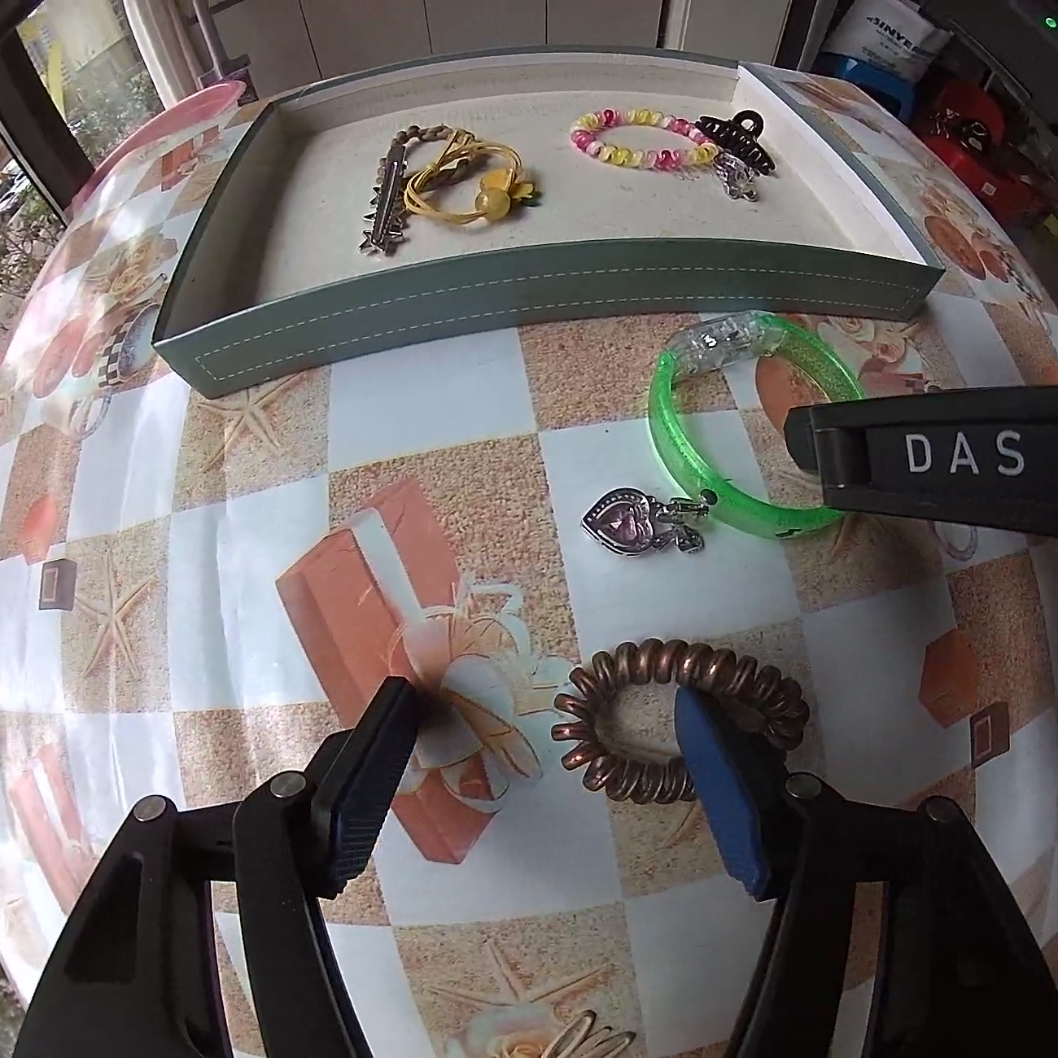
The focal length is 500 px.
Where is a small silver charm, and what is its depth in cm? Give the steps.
Location: (628, 519)
Opposite edges: (649, 495), (649, 551)
Span in pixels = 551 - 495 = 56 px
Real span ≈ 1.5 cm
Depth = focal length × real span / span in pixels = 500 × 1.5 / 56 = 13.4 cm
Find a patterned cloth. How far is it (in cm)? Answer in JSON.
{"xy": [131, 644], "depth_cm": 12.3}
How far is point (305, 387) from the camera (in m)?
0.15
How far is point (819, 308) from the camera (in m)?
0.15
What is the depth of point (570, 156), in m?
0.17
